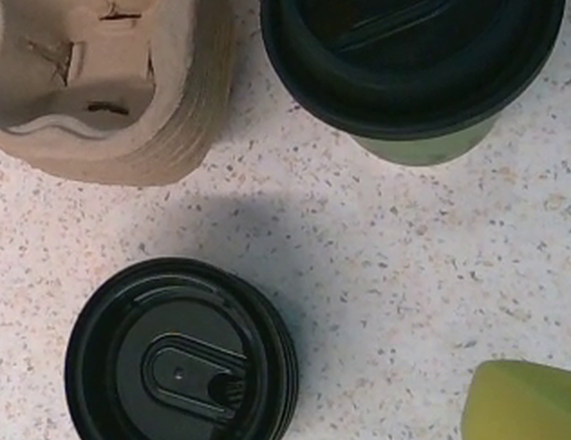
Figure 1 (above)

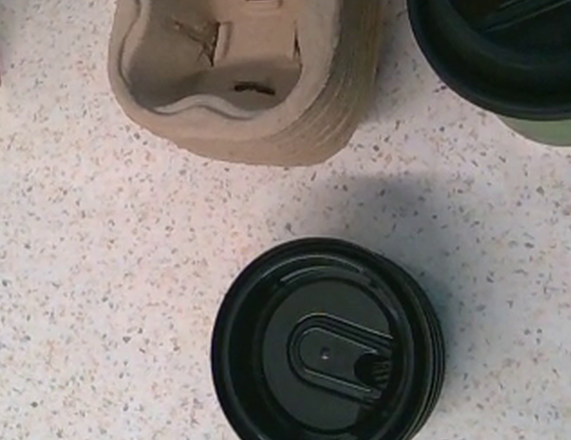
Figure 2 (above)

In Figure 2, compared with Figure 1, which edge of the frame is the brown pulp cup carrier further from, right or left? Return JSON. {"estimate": "left"}
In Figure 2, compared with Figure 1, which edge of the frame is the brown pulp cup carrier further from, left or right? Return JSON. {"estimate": "left"}
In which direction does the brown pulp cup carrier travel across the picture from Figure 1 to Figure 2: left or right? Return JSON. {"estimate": "right"}
